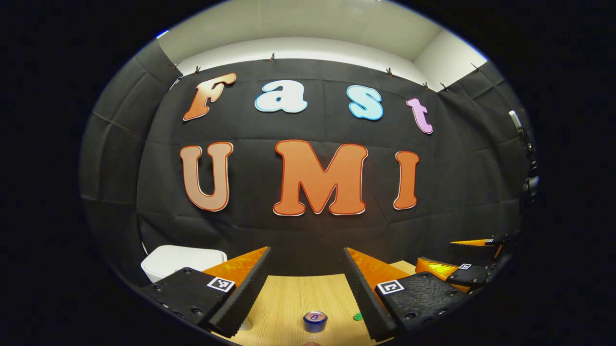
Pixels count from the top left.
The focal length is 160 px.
Q: What depth does the camera see the spot at [415, 162] at?
(a) 64.0 cm (b) 42.2 cm
A: (a) 64.0 cm
Q: What depth does the camera see the spot at [371, 231] at?
(a) 130.7 cm (b) 286.3 cm (c) 59.7 cm
A: (c) 59.7 cm
Q: What depth does the camera see the spot at [373, 114] at?
(a) 66.6 cm (b) 41.0 cm
A: (a) 66.6 cm
Q: What depth does the camera see the spot at [379, 205] at?
(a) 60.7 cm (b) 465.2 cm (c) 236.0 cm (d) 119.7 cm
A: (a) 60.7 cm
Q: What depth does the camera see the spot at [272, 147] at?
(a) 60.2 cm (b) 119.4 cm
A: (a) 60.2 cm
